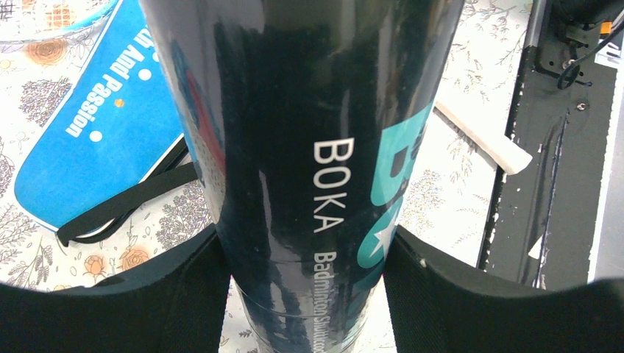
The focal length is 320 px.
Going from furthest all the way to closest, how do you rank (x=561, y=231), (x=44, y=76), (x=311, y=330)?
(x=561, y=231), (x=44, y=76), (x=311, y=330)

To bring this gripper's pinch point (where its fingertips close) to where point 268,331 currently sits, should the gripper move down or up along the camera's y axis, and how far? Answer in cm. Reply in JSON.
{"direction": "down", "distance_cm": 4.2}

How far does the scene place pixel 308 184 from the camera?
0.07 metres

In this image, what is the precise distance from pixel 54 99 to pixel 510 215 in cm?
51.8

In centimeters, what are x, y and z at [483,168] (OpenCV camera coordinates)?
(19.9, -1.4, 36.7)

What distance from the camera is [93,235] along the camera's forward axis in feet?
1.01

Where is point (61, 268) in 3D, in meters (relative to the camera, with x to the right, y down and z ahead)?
(-0.249, 0.087, 0.309)

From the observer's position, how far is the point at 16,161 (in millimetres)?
320

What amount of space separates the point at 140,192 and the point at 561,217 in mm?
460

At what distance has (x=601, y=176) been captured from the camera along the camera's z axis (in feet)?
1.24

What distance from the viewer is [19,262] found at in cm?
30.6

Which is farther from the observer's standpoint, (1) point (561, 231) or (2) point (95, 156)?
(1) point (561, 231)

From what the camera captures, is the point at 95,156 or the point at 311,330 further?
the point at 95,156

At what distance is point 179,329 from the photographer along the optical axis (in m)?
0.08

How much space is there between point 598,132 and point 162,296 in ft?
1.65

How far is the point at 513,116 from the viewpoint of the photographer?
0.38m

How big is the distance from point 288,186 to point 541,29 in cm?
48.1

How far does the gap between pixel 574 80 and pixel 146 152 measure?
50.2 cm

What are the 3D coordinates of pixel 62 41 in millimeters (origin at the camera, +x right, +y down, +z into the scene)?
(-273, -151, 341)

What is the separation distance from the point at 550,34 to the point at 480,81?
113 mm

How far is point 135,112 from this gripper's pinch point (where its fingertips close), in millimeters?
253

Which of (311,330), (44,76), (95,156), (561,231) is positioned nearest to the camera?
(311,330)

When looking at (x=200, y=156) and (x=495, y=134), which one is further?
(x=495, y=134)

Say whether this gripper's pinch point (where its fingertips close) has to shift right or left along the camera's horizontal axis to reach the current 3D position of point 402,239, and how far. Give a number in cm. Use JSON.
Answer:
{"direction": "right", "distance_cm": 3.3}

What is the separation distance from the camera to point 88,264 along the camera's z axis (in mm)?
312

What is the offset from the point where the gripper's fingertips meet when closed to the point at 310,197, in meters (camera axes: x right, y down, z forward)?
(0.001, -0.015, -0.081)

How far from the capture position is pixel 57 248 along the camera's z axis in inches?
12.27
